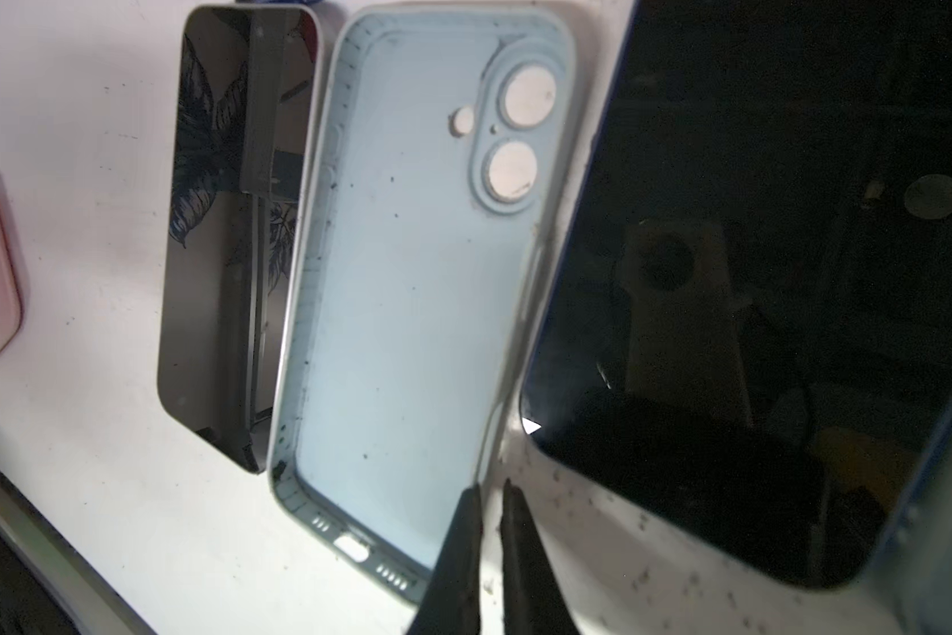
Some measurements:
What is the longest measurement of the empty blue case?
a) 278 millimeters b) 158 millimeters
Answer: b) 158 millimeters
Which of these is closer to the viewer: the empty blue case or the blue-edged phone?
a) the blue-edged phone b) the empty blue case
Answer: a) the blue-edged phone
